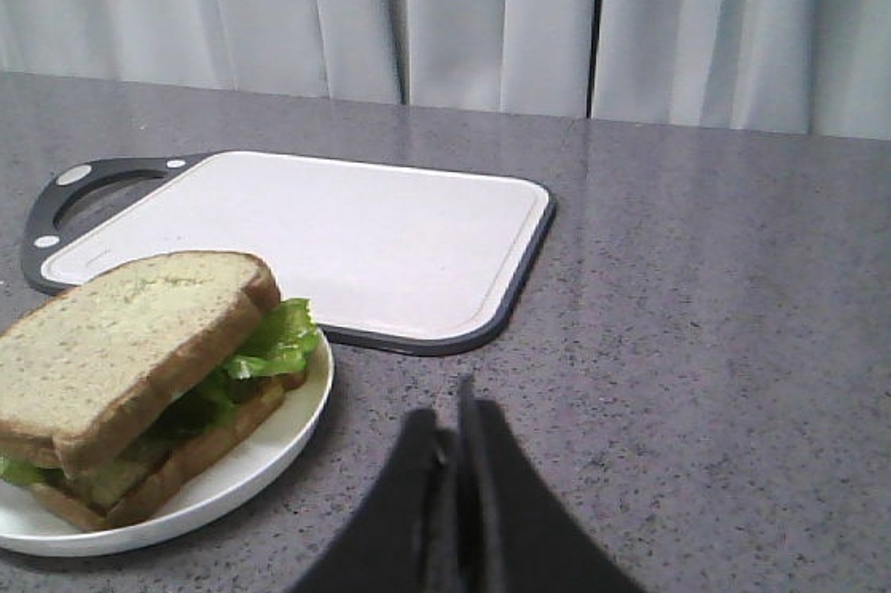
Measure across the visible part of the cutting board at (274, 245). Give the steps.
Actual size ~ 35.7 cm
Edges: (30, 219), (526, 272)
Size in pixels = sqrt((526 - 30)**2 + (272 - 219)**2) = 499 px
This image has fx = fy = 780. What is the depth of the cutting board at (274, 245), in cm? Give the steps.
Depth = focal length * actual size / size in pixels = 780 * 35.7 / 499 = 55.8 cm
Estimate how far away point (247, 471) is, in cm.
34.7
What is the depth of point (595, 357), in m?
0.424
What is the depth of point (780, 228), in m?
0.558
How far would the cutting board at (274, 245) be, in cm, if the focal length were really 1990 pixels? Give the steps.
Depth = focal length * actual size / size in pixels = 1990 * 35.7 / 499 = 142.4 cm
